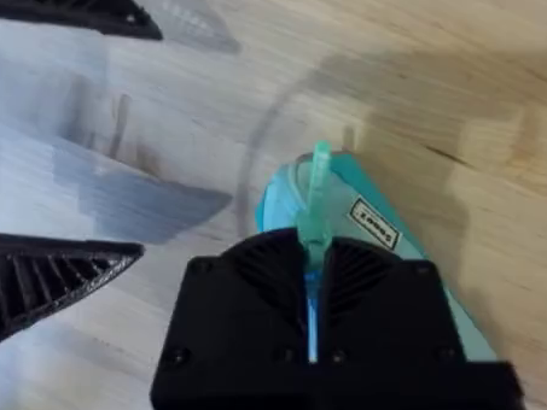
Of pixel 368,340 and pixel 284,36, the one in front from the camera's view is pixel 368,340.
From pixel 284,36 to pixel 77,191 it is 0.182 meters.
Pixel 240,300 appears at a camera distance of 0.146 meters.
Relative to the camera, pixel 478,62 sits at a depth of 0.262 meters.
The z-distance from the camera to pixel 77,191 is 0.327 meters.
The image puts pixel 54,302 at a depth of 0.190 meters.
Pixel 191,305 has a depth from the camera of 0.148 meters.
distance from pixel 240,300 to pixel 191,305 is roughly 0.016 meters
